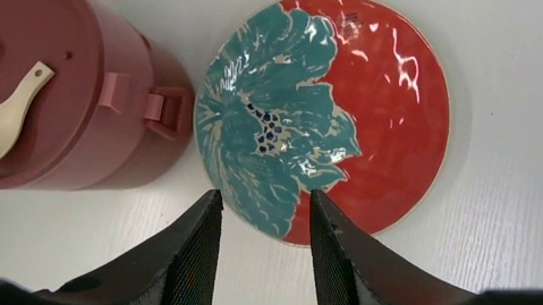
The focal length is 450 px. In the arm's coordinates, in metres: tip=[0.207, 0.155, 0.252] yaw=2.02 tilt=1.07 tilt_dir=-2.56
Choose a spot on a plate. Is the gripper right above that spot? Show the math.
Plate: at (324, 96)
Where the gripper would land: (332, 208)
Error right in the picture ≈ -0.004 m
Error up in the picture ≈ 0.094 m
Picture right, in the arm's axes = (cos(yaw), sin(yaw)) = (cos(2.02), sin(2.02)) = (-0.434, 0.901)
Picture up, in the arm's axes = (-sin(yaw), cos(yaw)) = (-0.901, -0.434)
Move = error right * picture right + error up * picture up = -0.004 * (-0.434, 0.901) + 0.094 * (-0.901, -0.434) = (-0.083, -0.044) m
New position = tip + move = (0.207, 0.155) + (-0.083, -0.044) = (0.124, 0.111) m
Length of the move = sqrt((-0.083)^2 + (-0.044)^2) = 0.094 m
Lined up (within 0.02 m)? 0.094 >= 0.02, so no
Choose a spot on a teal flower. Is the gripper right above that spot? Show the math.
Teal flower: at (274, 134)
Where the gripper would land: (332, 208)
Error right in the picture ≈ -0.047 m
Error up in the picture ≈ 0.063 m
Picture right, in the arm's axes = (cos(yaw), sin(yaw)) = (cos(2.02), sin(2.02)) = (-0.434, 0.901)
Picture up, in the arm's axes = (-sin(yaw), cos(yaw)) = (-0.901, -0.434)
Move = error right * picture right + error up * picture up = -0.047 * (-0.434, 0.901) + 0.063 * (-0.901, -0.434) = (-0.036, -0.070) m
New position = tip + move = (0.207, 0.155) + (-0.036, -0.070) = (0.171, 0.085) m
Length of the move = sqrt((-0.036)^2 + (-0.070)^2) = 0.079 m
Lined up (within 0.02 m)? 0.079 >= 0.02, so no
